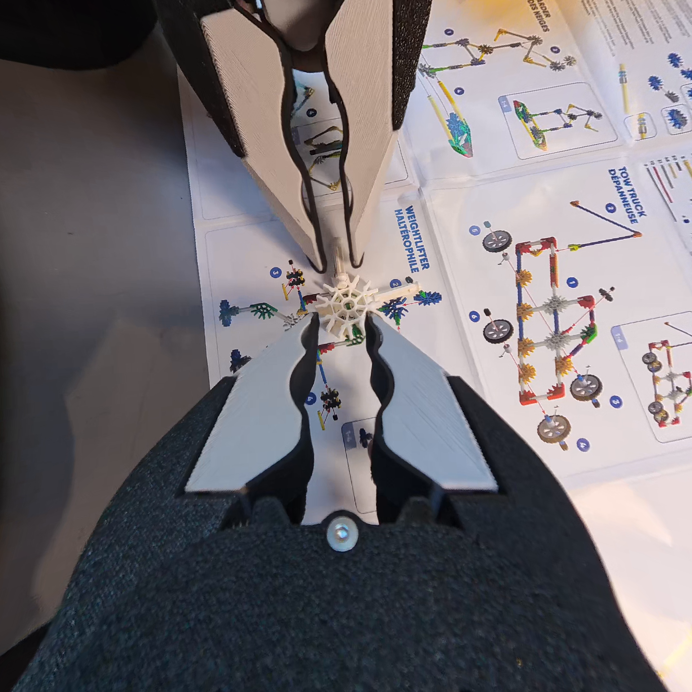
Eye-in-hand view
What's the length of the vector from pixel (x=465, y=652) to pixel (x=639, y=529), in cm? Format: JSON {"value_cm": 17.3}
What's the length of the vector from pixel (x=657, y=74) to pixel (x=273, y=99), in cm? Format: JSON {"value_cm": 28.1}
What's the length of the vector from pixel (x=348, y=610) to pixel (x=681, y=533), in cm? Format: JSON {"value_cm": 20.0}
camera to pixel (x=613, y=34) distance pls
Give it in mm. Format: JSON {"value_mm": 212}
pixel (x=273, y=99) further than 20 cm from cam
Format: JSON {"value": false}
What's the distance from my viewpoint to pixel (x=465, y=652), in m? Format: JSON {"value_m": 0.039}
